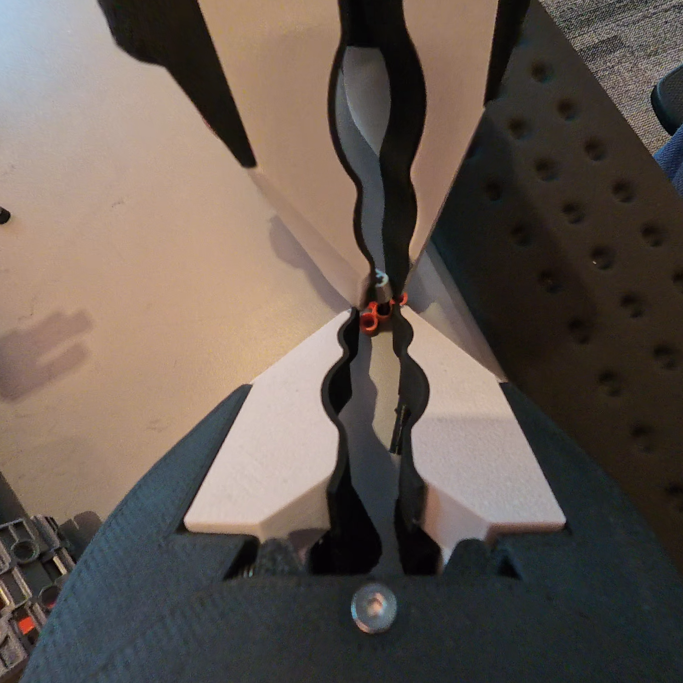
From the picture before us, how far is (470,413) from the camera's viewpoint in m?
0.08

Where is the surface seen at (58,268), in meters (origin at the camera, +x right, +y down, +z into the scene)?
(-0.121, -0.031, 0.176)

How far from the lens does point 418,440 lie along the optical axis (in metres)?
0.08

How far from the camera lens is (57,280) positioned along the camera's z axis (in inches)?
6.88

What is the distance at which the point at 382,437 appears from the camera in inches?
5.76

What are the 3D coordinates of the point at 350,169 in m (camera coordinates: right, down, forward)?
(0.003, -0.043, 0.094)

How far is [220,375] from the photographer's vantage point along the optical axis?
15.8cm

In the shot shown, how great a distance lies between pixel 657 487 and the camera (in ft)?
0.37

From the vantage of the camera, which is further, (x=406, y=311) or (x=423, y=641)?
(x=406, y=311)

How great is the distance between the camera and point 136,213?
18.0cm

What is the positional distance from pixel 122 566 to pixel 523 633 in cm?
5.9

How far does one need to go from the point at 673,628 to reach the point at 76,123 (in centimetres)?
26.6

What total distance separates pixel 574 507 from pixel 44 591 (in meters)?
0.14

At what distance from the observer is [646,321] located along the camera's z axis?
0.418 ft

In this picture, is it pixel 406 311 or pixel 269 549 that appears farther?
pixel 406 311

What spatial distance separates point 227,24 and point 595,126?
15.5cm

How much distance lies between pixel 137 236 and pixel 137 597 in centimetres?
15.8

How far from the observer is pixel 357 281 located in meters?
0.12

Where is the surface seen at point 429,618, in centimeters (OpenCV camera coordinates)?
(1.2, 3.6, 4.6)
